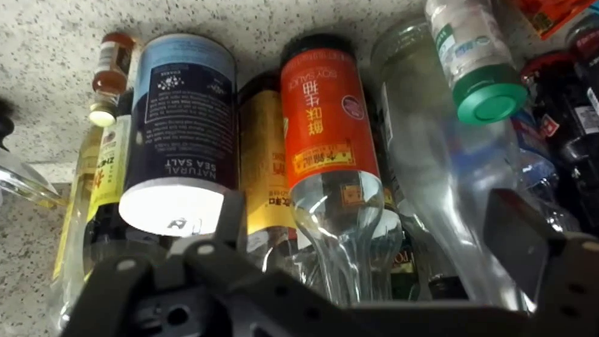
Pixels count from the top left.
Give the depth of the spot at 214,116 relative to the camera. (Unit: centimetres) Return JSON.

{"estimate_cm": 32.7}

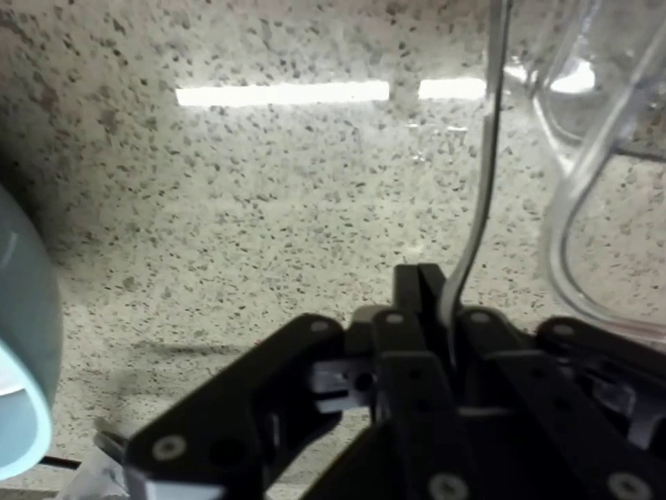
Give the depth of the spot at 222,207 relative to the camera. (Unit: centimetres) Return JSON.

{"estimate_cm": 24.5}

